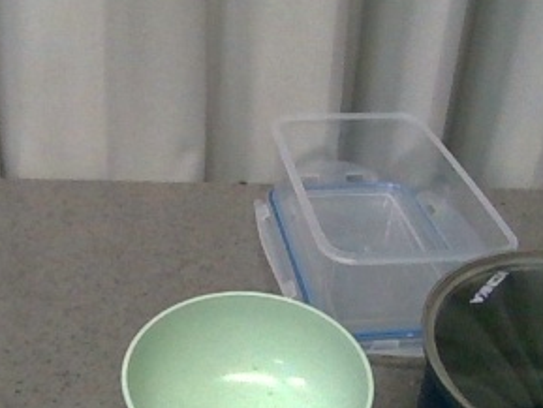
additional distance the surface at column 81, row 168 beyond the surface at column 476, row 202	13 cm
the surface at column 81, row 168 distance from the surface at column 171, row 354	30 cm
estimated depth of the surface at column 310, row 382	45 cm
